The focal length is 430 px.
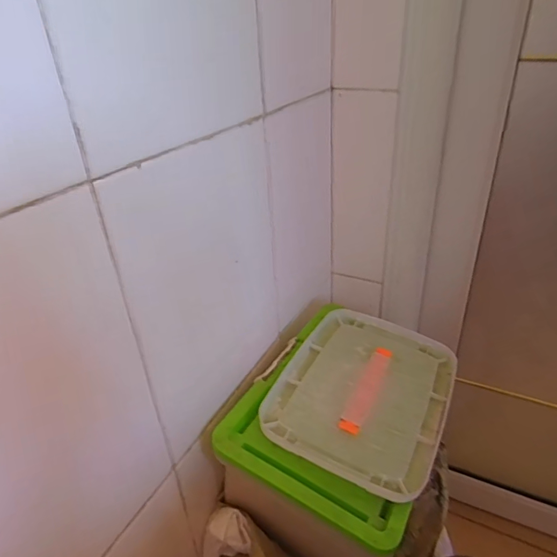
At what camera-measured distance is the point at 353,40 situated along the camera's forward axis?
0.627m

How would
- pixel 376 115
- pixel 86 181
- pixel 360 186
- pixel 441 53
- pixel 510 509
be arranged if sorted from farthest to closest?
pixel 510 509, pixel 360 186, pixel 376 115, pixel 441 53, pixel 86 181

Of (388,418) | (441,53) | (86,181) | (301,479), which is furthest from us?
(441,53)

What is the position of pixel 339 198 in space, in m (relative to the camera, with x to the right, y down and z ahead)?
(0.111, -0.144, 0.770)

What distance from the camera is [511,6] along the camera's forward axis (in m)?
0.539

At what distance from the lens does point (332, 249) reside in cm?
82.6

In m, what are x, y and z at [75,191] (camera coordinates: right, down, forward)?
(-0.142, -0.061, 0.307)

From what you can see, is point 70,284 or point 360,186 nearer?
point 70,284

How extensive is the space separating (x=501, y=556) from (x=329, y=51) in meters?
1.155

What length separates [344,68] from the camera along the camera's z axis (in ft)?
2.139

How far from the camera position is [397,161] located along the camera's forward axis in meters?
0.693

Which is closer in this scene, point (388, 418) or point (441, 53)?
point (388, 418)

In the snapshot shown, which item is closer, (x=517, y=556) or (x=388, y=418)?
(x=388, y=418)

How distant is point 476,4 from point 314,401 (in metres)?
0.571

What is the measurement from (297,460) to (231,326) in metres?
0.182

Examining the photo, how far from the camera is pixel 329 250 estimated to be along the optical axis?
829 mm

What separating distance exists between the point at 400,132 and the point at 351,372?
37.9cm

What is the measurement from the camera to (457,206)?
71.4cm

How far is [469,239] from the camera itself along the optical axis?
2.392ft

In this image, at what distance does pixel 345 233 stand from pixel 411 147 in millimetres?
195

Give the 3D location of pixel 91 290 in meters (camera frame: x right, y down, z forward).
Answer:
(-0.147, 0.009, 0.345)

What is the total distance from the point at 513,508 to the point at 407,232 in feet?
2.284

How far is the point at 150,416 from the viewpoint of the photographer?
43.9 centimetres
